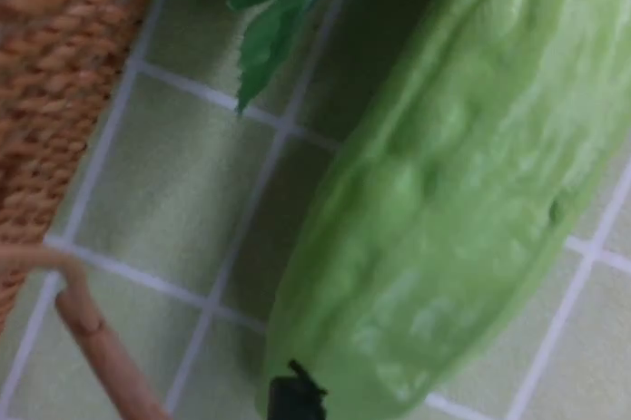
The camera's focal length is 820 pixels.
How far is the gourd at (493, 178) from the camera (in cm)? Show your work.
Real size ≈ 4.5 cm
Opposite edges: (374, 102), (572, 228)
Size in pixels = √((572 − 374)² + (228 − 102)²) = 235 px
Distance from the camera = focal length × real size ÷ size in pixels = 820 × 4.5 ÷ 235 = 15.7 cm
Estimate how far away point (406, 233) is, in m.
0.15
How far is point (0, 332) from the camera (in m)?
0.20
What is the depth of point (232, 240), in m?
0.20
